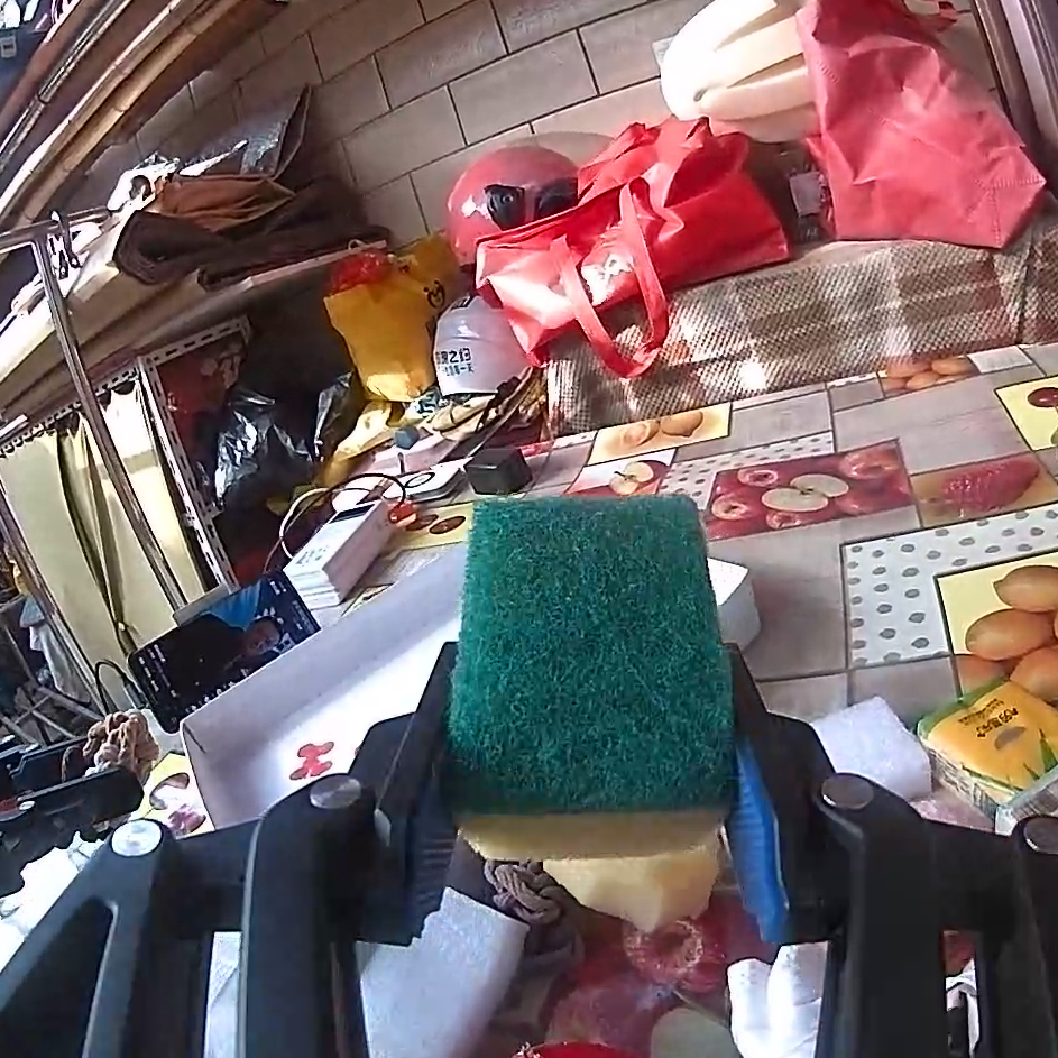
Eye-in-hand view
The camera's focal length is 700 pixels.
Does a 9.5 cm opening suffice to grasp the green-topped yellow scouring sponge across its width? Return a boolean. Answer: True
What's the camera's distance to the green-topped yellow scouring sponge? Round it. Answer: It's about 9 cm away.
